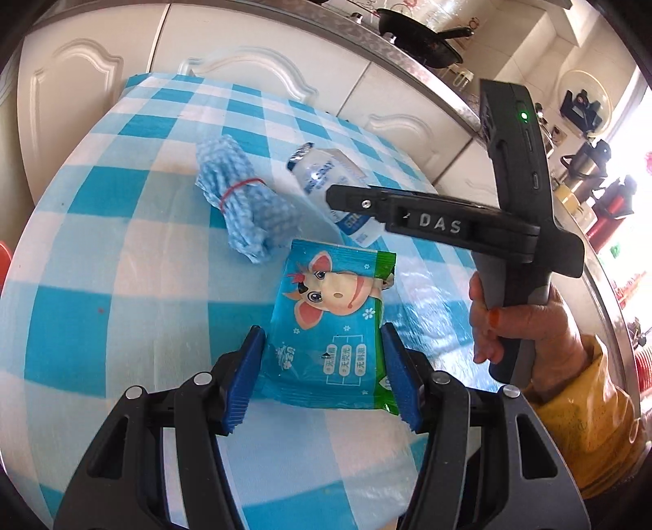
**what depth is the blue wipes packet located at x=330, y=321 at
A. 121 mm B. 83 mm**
A

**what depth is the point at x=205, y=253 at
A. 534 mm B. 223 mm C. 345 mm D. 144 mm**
D

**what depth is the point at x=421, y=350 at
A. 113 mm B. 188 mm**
B

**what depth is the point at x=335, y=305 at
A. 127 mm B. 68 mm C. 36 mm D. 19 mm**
A

